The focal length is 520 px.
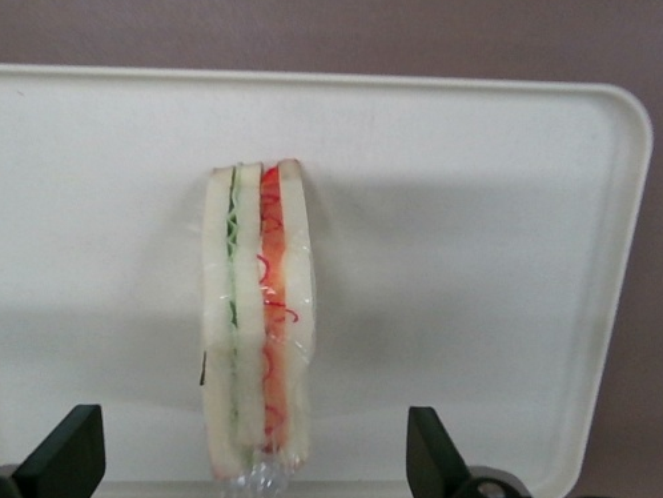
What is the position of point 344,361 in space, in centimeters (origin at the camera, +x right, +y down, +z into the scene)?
(0.7, 6.7, 30.9)

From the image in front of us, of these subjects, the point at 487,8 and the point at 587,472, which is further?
the point at 587,472

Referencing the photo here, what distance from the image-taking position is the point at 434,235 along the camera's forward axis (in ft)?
0.960

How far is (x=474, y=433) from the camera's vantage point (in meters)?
0.333

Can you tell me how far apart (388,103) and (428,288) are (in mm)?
106

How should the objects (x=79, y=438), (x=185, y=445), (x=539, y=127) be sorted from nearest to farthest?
1. (x=79, y=438)
2. (x=539, y=127)
3. (x=185, y=445)

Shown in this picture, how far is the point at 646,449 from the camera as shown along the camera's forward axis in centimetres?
35.1

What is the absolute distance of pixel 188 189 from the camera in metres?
0.271

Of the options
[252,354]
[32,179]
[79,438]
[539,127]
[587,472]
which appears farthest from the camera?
[587,472]

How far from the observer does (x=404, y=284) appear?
29.9cm

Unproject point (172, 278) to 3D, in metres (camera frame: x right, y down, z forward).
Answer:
(-0.089, 0.017, 0.283)

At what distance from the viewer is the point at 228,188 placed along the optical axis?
0.860 feet

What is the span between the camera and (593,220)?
30.0 centimetres

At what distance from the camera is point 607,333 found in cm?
31.8

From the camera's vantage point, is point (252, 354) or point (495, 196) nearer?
point (252, 354)

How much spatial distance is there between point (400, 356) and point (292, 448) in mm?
125

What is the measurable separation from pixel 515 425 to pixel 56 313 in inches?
11.29

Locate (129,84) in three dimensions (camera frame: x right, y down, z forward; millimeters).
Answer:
(-101, -83, 252)

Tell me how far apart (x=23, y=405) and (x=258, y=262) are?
18.2 cm

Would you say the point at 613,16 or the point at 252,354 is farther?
the point at 613,16

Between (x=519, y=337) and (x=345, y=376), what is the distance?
0.107 m

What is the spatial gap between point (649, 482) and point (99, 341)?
1.206 feet

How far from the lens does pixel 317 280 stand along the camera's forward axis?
0.293 m
